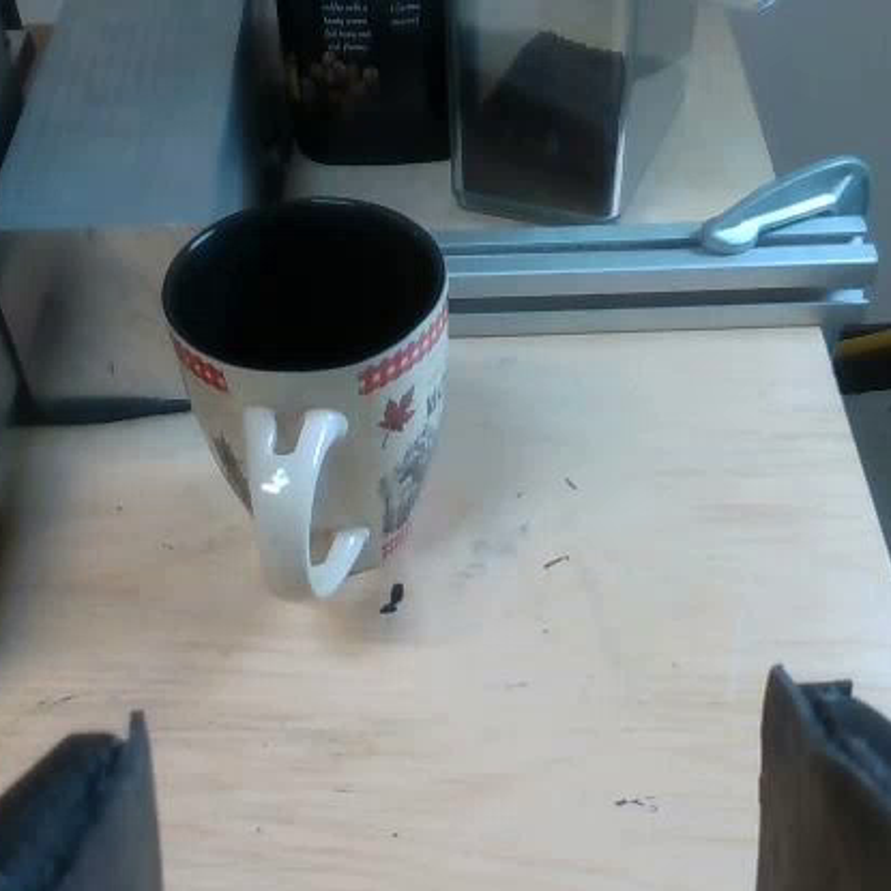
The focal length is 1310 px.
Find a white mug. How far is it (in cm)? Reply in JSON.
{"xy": [310, 376], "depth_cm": 34.5}
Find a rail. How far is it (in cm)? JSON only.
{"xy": [653, 258], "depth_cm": 50.0}
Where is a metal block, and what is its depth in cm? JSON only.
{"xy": [127, 151], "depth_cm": 45.8}
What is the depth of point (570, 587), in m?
0.432
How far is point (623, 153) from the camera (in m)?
0.535
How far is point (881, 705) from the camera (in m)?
0.396
